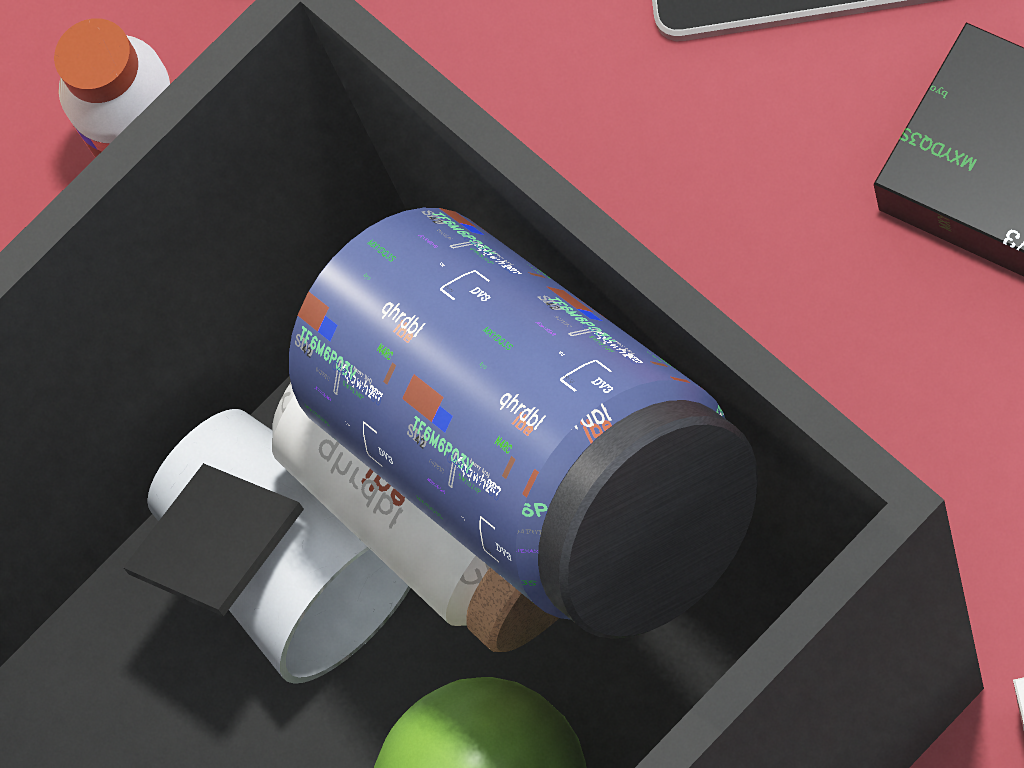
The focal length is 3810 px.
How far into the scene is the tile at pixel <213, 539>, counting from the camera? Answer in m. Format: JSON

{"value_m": 1.39}

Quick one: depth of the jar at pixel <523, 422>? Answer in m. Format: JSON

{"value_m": 1.20}

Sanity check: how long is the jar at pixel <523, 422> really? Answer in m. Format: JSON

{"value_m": 0.17}

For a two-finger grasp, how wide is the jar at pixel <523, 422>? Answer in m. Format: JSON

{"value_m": 0.09}

